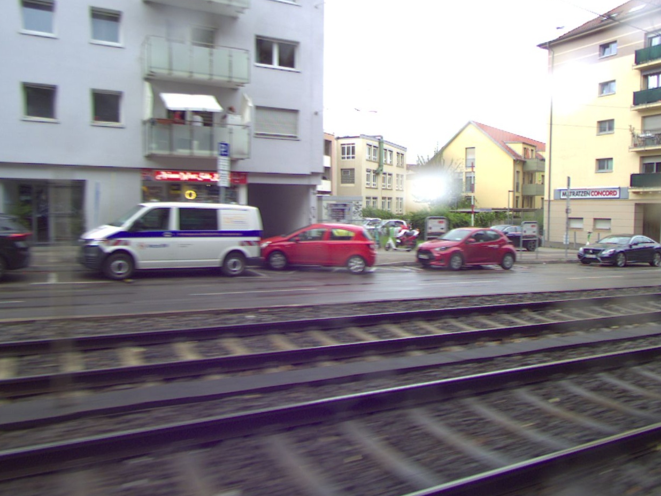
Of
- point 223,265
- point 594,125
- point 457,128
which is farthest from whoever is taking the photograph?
point 457,128

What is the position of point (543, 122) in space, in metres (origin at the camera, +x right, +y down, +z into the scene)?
(17.81, -10.06, 43.76)

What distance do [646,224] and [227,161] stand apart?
3521 cm

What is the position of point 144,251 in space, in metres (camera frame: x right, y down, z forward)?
(-4.77, 0.07, 13.48)

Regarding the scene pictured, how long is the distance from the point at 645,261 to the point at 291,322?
22492 millimetres

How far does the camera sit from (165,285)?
1371cm

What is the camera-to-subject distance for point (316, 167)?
22.7m

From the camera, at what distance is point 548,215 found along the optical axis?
43.8 metres

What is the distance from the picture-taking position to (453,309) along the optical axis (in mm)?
9325

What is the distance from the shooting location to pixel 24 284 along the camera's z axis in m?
12.0

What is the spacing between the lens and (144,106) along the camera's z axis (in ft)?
60.8

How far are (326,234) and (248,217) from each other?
280 centimetres

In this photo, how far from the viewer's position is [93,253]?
1294 cm

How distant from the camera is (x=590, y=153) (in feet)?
132

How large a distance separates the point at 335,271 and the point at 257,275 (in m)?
2.74

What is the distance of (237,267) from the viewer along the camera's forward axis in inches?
580

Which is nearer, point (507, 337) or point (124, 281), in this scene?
point (507, 337)

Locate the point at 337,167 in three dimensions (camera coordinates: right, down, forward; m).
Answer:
(0.82, -9.63, 64.81)

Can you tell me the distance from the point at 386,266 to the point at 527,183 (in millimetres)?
46561

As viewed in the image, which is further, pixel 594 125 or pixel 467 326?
pixel 594 125

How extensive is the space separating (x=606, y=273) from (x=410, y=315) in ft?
40.1

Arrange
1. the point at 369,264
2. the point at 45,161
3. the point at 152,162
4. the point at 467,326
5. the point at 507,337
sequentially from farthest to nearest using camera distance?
the point at 152,162 → the point at 45,161 → the point at 369,264 → the point at 467,326 → the point at 507,337
